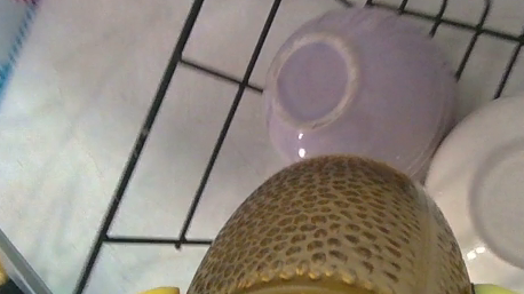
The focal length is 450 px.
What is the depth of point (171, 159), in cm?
39.7
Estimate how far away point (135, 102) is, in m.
0.43
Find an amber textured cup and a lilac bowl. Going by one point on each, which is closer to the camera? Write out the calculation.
Amber textured cup: pixel (338, 233), depth ≈ 7.5 cm
Lilac bowl: pixel (360, 85), depth ≈ 21.2 cm
Comparison: 7.5 < 21.2
Answer: amber textured cup
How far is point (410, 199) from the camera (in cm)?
9.1
